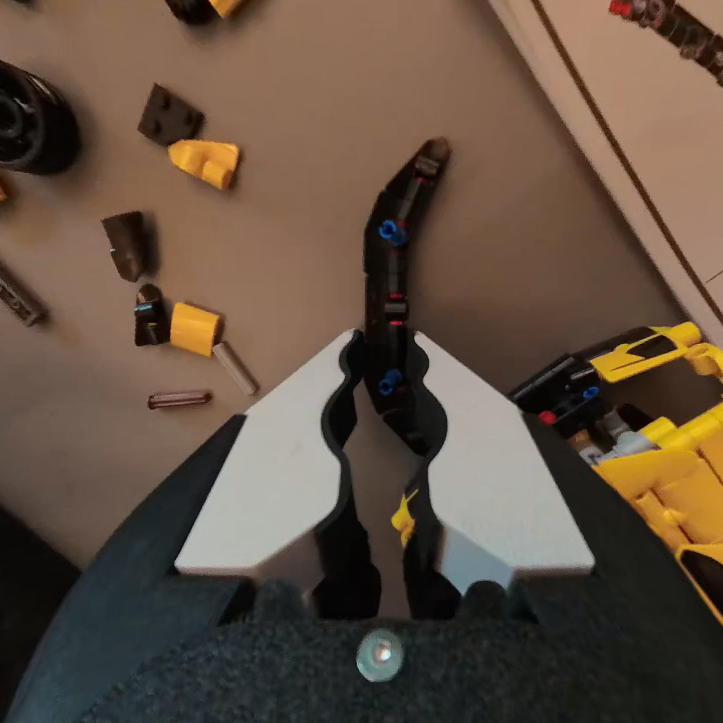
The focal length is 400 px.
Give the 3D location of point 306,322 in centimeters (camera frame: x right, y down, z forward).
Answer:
(-2.0, -1.5, 15.7)

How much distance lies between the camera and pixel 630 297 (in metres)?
0.139

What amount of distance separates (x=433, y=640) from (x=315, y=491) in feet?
0.111

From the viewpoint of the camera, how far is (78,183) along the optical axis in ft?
0.502

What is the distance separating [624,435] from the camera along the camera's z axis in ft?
0.394

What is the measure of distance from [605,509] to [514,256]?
9.8 cm

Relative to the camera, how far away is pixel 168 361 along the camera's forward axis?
0.168 m

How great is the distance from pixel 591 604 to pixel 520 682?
0.060 feet

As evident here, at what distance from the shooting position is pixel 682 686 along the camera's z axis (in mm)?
46

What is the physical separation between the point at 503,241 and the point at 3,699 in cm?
31.5

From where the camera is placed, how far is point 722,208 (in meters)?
0.124

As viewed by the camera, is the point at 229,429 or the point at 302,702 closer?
the point at 302,702

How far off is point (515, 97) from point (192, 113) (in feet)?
0.343

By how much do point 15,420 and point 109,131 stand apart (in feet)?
0.418

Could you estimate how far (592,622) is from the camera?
0.052 meters

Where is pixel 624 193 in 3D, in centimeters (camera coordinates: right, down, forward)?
(8.6, -5.4, 12.7)

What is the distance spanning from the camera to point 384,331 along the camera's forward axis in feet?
0.471

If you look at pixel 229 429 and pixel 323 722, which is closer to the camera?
pixel 323 722

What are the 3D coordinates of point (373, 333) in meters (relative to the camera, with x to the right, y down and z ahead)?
(0.005, -0.010, 0.146)

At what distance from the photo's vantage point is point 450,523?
0.068m
